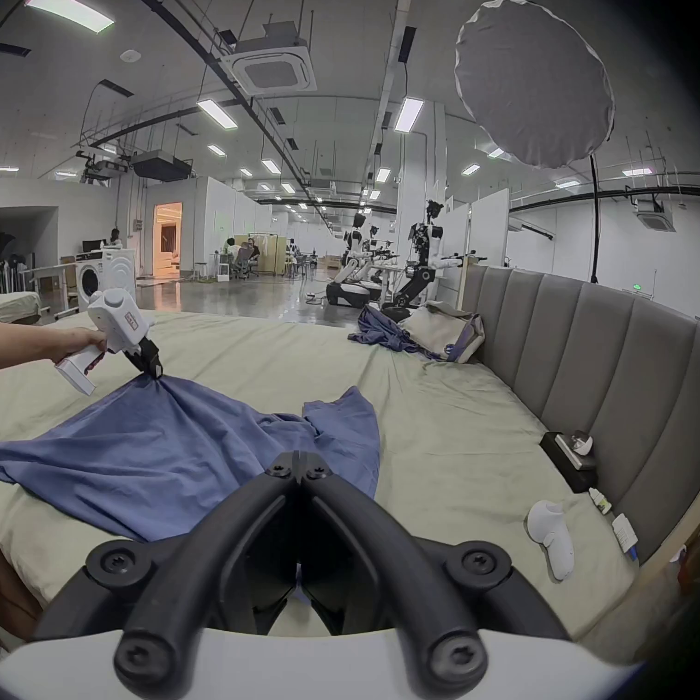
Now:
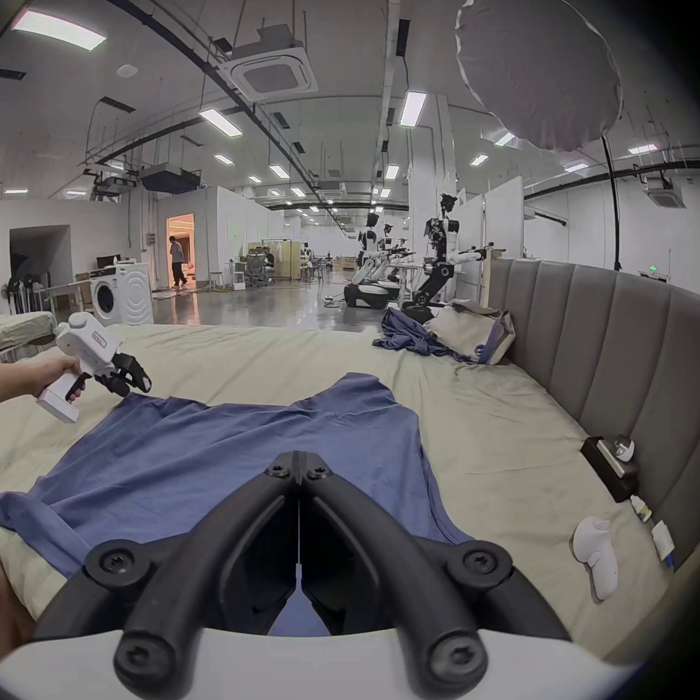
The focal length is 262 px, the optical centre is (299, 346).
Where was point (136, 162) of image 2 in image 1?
[129, 147]
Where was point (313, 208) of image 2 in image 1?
[302, 205]
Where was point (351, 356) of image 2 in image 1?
[326, 348]
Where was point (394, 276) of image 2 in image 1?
[377, 277]
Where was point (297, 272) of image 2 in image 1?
[281, 267]
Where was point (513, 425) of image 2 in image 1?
[474, 416]
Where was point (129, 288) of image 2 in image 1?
[114, 274]
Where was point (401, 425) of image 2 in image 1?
[366, 408]
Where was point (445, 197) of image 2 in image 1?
[431, 203]
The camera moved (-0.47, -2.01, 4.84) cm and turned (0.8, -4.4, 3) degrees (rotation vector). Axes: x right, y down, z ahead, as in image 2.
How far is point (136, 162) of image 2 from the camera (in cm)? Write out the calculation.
Match in image 1: (129, 147)
Lens distortion: too large to triangulate
Depth by eye ≈ 555.8 cm
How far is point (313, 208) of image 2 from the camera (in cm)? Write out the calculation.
Match in image 1: (302, 205)
Lens distortion: too large to triangulate
Depth by eye ≈ 681.6 cm
